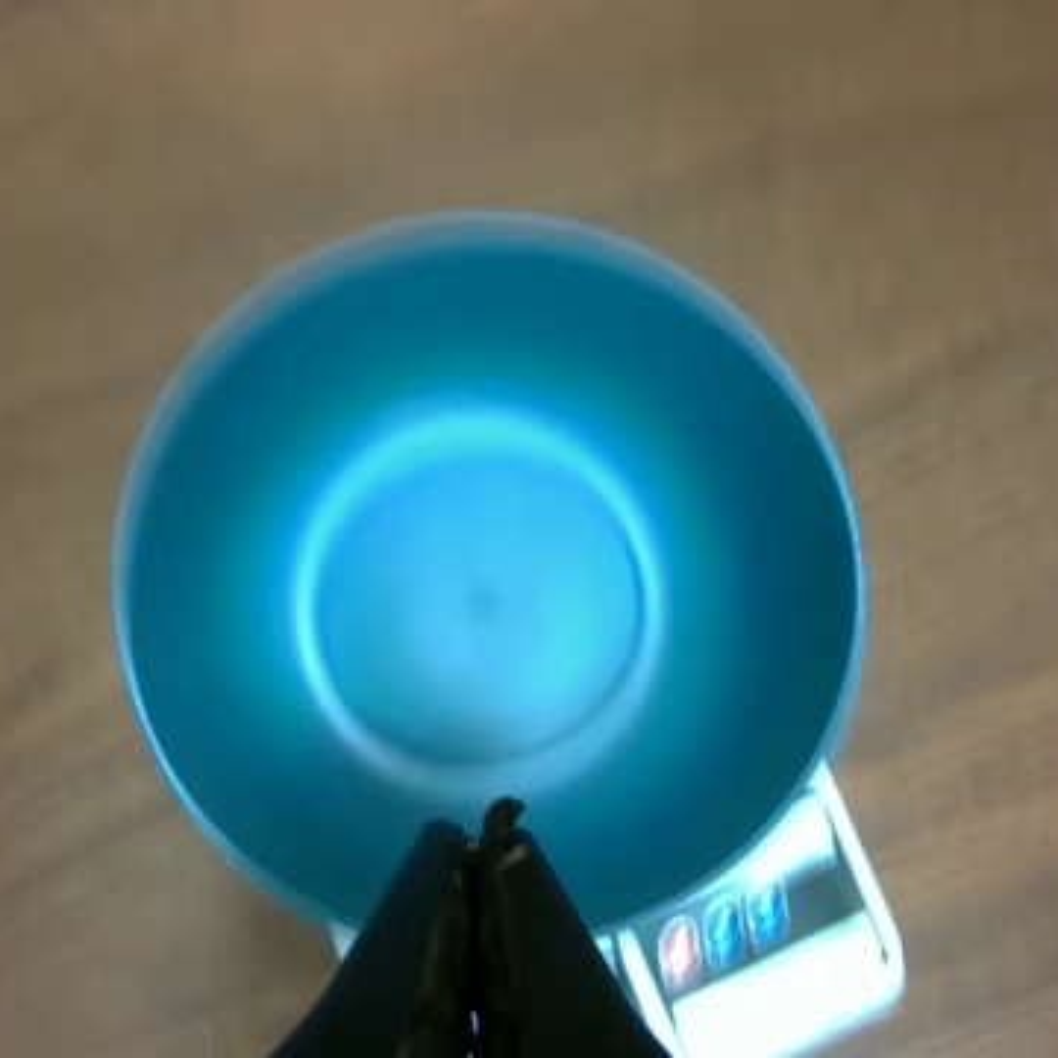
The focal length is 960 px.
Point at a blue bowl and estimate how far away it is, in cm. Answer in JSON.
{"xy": [489, 562], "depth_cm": 27.8}
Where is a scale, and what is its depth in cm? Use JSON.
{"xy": [756, 971], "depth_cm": 27.7}
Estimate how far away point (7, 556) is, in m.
0.311
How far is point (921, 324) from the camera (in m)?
0.346
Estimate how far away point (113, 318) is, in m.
0.332
